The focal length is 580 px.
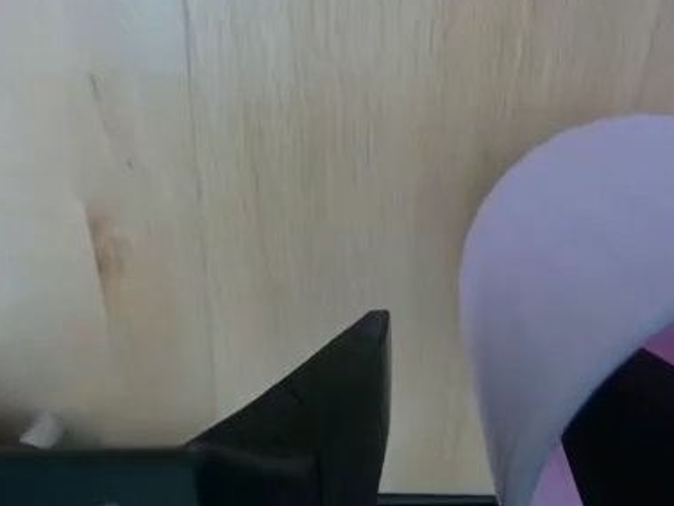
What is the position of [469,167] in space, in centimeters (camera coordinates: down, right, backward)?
(-3.0, 4.6, -19.6)

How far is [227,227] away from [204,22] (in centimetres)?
6.9

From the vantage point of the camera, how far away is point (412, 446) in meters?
0.245

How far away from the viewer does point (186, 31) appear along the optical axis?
0.612ft

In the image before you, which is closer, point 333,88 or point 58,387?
point 333,88

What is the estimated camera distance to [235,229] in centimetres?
21.3

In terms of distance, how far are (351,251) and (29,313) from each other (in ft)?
0.404

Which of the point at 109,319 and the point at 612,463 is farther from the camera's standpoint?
the point at 109,319

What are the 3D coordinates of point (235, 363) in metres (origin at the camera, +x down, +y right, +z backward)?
(0.043, -0.039, -0.236)

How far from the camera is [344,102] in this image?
7.50 inches

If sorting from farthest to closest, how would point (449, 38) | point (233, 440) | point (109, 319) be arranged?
point (109, 319) > point (449, 38) > point (233, 440)

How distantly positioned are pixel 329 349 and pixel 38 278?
0.174 metres

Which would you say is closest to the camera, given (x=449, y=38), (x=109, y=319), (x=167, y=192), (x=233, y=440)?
(x=233, y=440)

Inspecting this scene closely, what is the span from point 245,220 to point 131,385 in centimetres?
8.6

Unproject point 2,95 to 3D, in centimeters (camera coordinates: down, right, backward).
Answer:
(-5.1, -10.7, -20.0)

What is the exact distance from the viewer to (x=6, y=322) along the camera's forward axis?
23.4 cm

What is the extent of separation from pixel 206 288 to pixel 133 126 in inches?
2.47

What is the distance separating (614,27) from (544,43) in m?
0.023

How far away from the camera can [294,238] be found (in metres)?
0.212

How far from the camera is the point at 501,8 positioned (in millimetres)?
174

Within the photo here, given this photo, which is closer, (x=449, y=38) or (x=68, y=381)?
(x=449, y=38)

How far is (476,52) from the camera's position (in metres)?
0.180

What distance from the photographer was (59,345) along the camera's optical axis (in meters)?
0.237
